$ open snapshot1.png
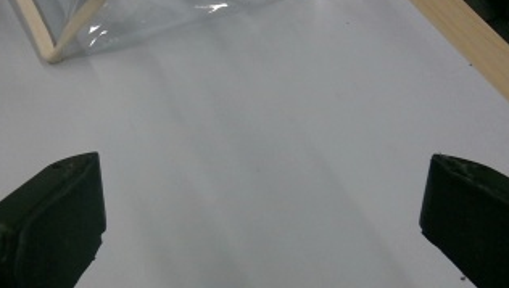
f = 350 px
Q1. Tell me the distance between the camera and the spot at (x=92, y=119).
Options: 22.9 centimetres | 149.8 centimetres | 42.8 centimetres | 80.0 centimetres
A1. 22.9 centimetres

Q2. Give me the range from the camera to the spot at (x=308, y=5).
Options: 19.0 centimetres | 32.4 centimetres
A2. 32.4 centimetres

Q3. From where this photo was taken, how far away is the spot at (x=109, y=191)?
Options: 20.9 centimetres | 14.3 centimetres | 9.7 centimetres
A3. 20.9 centimetres

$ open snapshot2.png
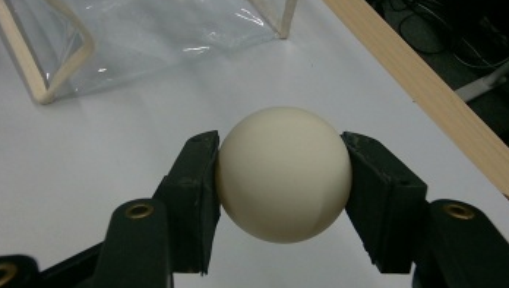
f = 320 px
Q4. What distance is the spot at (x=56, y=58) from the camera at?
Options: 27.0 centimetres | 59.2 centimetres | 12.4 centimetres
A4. 27.0 centimetres

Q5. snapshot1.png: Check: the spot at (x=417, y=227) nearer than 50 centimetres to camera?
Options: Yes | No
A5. Yes

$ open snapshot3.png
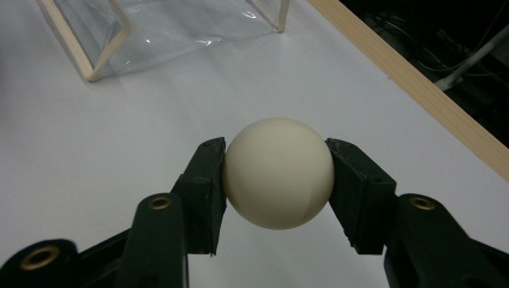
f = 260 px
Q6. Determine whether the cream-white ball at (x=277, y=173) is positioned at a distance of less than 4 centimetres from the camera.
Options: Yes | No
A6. No

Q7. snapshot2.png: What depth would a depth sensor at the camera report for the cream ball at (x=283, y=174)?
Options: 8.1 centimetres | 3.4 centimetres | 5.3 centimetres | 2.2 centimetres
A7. 8.1 centimetres

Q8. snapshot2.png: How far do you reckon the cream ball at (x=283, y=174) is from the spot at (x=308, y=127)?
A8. 1.6 centimetres.

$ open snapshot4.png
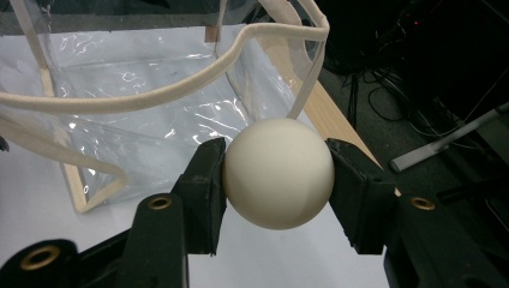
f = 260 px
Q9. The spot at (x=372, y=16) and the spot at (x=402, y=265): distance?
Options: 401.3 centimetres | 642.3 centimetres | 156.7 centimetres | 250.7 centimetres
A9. 156.7 centimetres

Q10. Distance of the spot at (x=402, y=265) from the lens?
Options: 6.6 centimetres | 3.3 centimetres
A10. 6.6 centimetres

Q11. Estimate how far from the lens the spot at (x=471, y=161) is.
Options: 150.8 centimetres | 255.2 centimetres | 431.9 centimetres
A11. 150.8 centimetres

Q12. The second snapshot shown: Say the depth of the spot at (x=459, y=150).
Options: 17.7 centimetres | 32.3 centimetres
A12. 32.3 centimetres

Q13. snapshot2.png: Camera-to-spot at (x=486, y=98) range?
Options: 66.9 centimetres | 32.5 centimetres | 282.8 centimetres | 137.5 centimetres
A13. 137.5 centimetres

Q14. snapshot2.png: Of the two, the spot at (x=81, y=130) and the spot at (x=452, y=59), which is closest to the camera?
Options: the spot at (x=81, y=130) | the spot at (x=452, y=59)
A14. the spot at (x=81, y=130)

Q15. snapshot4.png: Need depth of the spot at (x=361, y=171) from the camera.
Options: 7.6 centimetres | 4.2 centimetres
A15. 7.6 centimetres

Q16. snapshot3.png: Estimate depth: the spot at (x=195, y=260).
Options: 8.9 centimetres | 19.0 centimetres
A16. 19.0 centimetres

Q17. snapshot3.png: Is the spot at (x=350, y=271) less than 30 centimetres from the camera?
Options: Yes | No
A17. Yes

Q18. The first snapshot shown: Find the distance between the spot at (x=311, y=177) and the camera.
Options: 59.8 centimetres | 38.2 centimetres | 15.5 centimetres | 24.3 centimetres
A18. 24.3 centimetres

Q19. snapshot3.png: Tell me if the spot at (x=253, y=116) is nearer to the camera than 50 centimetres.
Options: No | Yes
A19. Yes

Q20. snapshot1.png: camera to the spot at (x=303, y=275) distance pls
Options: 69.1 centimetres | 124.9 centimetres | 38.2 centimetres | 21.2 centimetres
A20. 21.2 centimetres

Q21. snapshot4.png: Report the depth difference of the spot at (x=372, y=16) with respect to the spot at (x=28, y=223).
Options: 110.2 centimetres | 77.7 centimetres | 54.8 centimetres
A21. 110.2 centimetres

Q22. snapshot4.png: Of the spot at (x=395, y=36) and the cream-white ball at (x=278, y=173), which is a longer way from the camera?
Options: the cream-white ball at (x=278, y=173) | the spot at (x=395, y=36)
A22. the spot at (x=395, y=36)

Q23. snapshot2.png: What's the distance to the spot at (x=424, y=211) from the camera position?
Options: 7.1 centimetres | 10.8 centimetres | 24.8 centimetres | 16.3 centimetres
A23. 7.1 centimetres

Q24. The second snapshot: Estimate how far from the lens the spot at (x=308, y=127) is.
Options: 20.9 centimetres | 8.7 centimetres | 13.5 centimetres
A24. 8.7 centimetres

